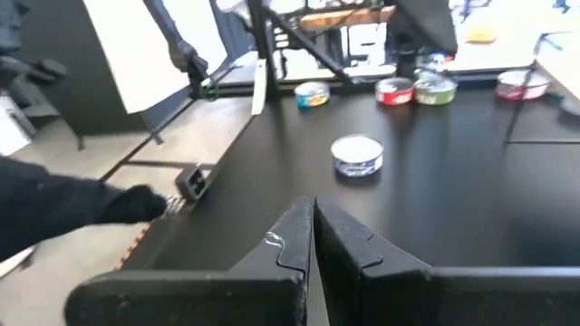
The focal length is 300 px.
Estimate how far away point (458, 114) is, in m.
0.576
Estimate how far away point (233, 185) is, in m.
0.514
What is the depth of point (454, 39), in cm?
63.9
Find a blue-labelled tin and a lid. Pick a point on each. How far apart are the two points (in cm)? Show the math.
Blue-labelled tin: at (313, 91), depth ≈ 71.3 cm
Lid: at (355, 148), depth ≈ 49.4 cm
Offset across the image ≈ 15.8 cm
Depth offset = 71.3 - 49.4 = 21.9 cm
Distance = √(offset across the image² + depth offset²) = √(15.8² + 21.9²) = 27.0 cm
